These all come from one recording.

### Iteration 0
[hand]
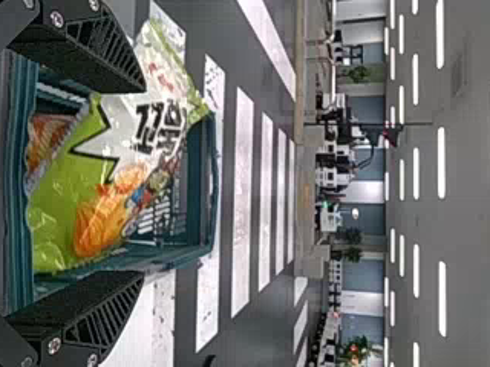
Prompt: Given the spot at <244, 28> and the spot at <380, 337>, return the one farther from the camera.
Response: the spot at <380, 337>

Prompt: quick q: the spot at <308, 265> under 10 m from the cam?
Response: yes

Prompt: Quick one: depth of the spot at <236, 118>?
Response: 3.26 m

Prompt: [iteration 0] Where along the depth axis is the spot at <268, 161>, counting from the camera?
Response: 4.45 m


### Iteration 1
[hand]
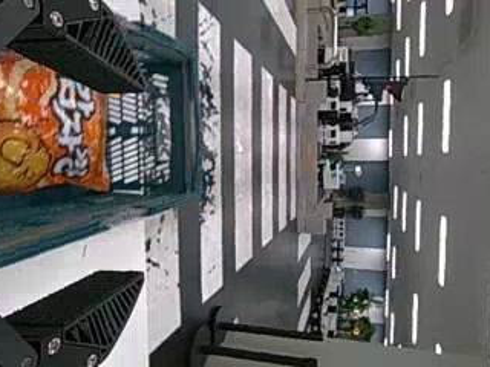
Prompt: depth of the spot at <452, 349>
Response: 5.02 m

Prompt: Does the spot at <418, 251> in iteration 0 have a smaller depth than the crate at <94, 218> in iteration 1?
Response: no

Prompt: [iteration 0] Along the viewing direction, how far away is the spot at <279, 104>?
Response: 5.04 m

